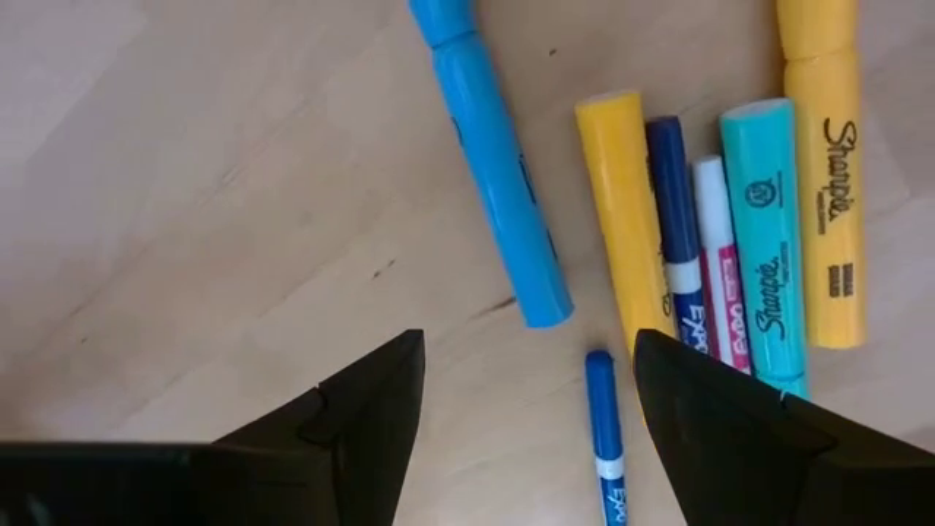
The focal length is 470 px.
Measured at the fingertips, my distance to the yellow marker at pixel 608,114 is 2.8 inches.
Measured at the fingertips, my distance to the blue marker at pixel 465,73 is 3.1 inches.
Measured at the fingertips, my distance to the teal marker at pixel 757,124 is 3.7 inches.
